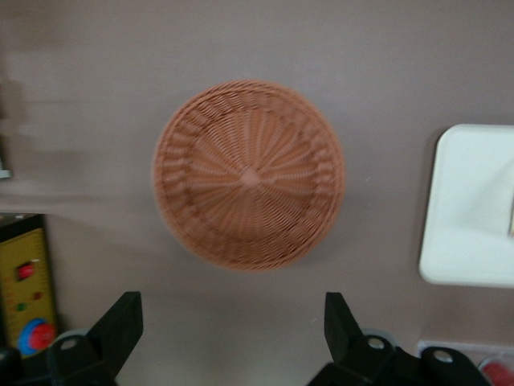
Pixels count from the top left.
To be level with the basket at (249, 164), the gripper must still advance thirty-six centimetres.
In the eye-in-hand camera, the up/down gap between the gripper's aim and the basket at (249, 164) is five centimetres up.
